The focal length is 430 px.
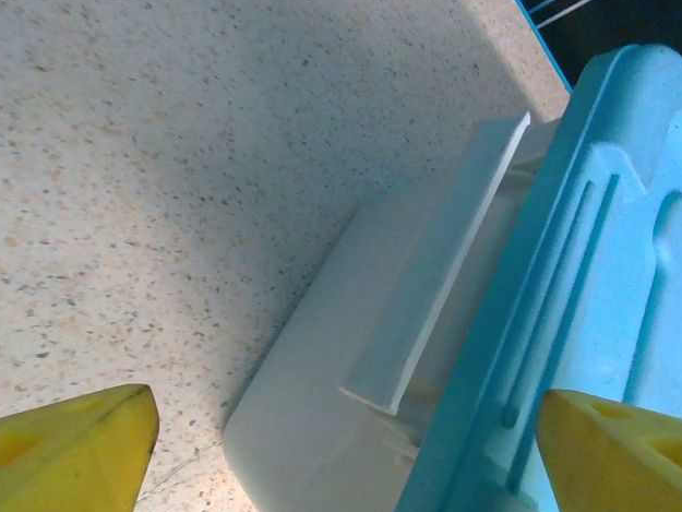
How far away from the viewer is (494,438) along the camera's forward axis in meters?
0.096

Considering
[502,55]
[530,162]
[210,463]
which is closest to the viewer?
[530,162]

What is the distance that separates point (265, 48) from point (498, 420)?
24.7 cm

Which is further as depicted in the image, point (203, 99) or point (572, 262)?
point (203, 99)

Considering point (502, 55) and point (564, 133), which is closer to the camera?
point (564, 133)

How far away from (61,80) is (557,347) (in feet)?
0.776

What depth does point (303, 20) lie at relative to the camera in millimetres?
276

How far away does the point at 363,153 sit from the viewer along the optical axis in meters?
0.298

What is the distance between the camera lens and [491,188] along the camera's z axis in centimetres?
12.0

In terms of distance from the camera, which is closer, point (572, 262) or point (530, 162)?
point (572, 262)

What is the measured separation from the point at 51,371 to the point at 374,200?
0.203 m

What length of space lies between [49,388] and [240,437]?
0.090 meters

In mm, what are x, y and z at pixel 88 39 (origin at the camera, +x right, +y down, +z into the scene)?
(-125, -107, 208)

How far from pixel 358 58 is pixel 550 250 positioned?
0.237m

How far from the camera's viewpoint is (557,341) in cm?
11.0

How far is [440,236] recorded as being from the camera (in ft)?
0.398

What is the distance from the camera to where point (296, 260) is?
0.265 metres

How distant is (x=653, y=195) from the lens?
14.2 centimetres

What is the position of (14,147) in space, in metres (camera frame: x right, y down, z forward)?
(-0.148, -0.049, 0.189)

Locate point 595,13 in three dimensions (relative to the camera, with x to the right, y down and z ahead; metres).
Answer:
(0.252, -0.241, 0.418)

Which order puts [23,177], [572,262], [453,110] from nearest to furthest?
1. [572,262]
2. [23,177]
3. [453,110]

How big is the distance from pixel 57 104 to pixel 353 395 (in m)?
0.196

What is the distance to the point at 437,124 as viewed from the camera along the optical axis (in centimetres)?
34.0
